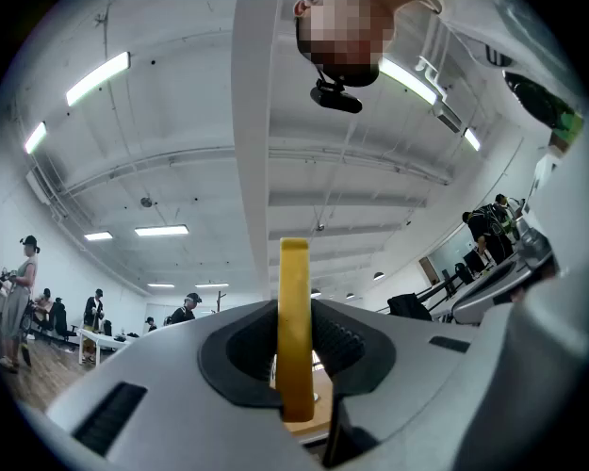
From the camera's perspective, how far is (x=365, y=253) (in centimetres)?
630.7

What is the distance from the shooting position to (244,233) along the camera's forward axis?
13.005 ft

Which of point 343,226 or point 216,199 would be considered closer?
point 216,199

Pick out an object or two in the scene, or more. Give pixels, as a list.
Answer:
- bread (296,322)

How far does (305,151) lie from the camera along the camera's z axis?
2.120m

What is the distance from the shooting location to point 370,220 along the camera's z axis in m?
4.709

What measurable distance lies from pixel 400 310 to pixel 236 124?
2.218 m

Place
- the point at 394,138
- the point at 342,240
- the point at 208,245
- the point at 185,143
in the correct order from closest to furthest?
the point at 185,143
the point at 394,138
the point at 208,245
the point at 342,240

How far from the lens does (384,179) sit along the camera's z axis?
3.226 metres

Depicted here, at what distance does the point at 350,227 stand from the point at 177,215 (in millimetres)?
5195

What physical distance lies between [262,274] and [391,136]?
3.699 meters

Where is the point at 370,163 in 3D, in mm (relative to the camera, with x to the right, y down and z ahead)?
(1603, -1511, 2588)

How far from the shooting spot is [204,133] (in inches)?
62.43

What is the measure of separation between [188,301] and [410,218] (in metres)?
7.633

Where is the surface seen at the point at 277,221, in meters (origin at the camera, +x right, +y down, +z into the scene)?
(-0.476, -0.384, 3.953)

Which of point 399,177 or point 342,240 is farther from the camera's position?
point 342,240

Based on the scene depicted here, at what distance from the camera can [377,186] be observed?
3422 mm

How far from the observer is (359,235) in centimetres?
521.3
